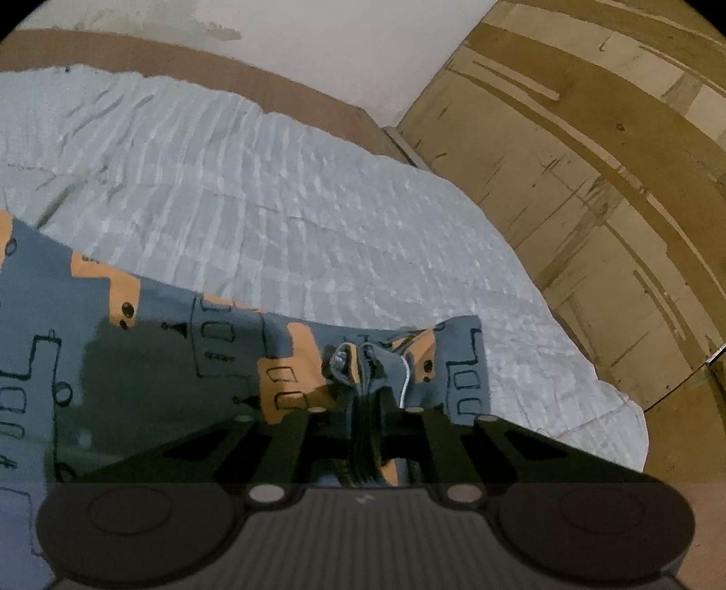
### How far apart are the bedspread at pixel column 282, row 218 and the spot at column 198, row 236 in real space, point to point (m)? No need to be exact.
0.08m

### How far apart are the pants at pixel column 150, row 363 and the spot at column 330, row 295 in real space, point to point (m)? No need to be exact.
0.13m

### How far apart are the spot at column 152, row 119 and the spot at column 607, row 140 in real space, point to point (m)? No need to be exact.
0.86m

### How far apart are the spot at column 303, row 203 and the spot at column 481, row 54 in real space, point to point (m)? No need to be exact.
1.13m

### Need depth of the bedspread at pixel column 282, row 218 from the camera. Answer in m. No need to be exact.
0.26m

